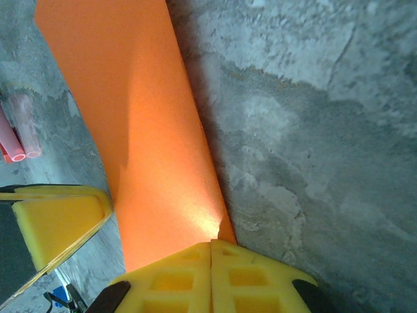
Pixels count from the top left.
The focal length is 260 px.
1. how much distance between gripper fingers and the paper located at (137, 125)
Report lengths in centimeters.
6.0 cm.
